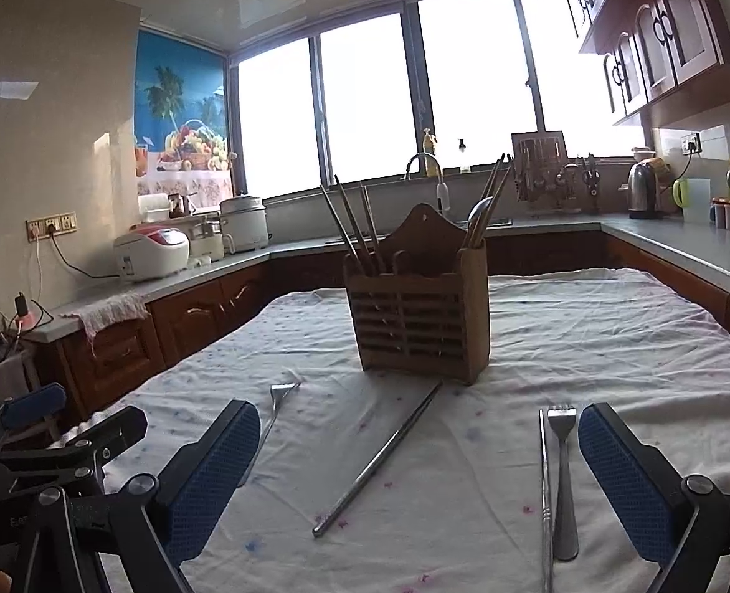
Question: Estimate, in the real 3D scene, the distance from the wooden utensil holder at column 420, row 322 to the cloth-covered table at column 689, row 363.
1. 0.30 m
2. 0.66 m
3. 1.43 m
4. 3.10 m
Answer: 1.

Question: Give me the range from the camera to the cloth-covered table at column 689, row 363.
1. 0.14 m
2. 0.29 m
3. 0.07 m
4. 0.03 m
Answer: 2.

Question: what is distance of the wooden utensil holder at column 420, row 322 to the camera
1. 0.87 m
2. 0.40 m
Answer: 2.

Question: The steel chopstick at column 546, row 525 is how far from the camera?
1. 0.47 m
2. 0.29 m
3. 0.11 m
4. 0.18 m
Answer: 4.

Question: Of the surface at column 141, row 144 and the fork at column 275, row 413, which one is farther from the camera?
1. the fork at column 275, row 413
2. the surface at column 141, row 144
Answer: 2.

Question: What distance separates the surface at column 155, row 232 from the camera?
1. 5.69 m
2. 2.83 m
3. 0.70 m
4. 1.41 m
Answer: 4.

